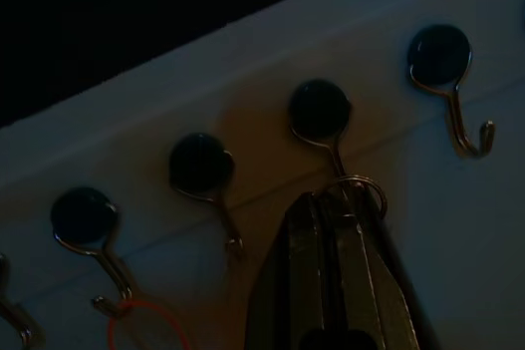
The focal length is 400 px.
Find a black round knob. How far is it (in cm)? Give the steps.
Pixel: (84, 217)
Endpoints: (53, 226), (112, 205)
Size in pixels = sqrt((112 - 53)^2 + (226 - 205)^2) = 63 px
True size: about 1.7 cm
Distance from the camera = focal length * true size / size in pixels = 400 * 1.7 / 63 = 10.8 cm
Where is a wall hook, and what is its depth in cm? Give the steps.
Pixel: (440, 53)
Endpoints: (429, 26), (468, 155)
Size in pixels = sqrt((468 - 429)^2 + (155 - 26)^2) = 135 px
True size: about 3.9 cm
Distance from the camera = focal length * true size / size in pixels = 400 * 3.9 / 135 = 11.6 cm
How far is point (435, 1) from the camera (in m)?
0.117
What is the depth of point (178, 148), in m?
0.119
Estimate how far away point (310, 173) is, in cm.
11.7
